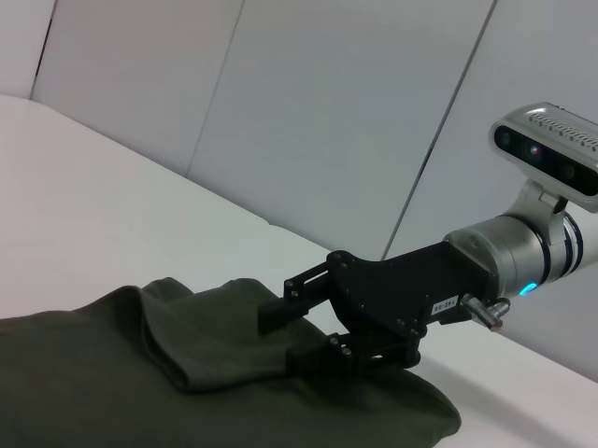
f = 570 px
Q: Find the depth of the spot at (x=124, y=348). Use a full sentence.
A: The camera sees the spot at (x=124, y=348) at a depth of 39.0 cm.
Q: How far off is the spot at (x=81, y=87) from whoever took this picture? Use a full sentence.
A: The distance between the lens and the spot at (x=81, y=87) is 108.7 cm.
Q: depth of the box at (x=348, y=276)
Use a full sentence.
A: I don't see any box in this image.
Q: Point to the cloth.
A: (x=112, y=372)
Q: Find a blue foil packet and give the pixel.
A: I can't see the blue foil packet here.
